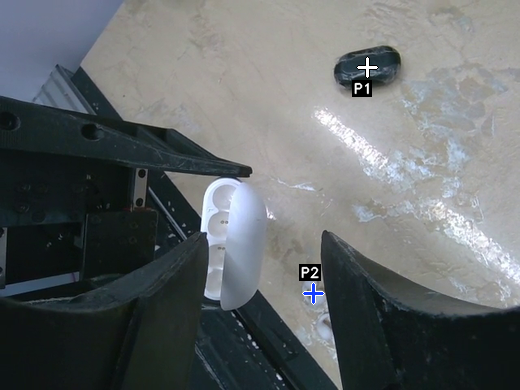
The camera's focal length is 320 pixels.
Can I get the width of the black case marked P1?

Roughly 0.038 m

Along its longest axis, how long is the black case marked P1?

Roughly 0.065 m

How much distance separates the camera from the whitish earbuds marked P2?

Roughly 0.320 m

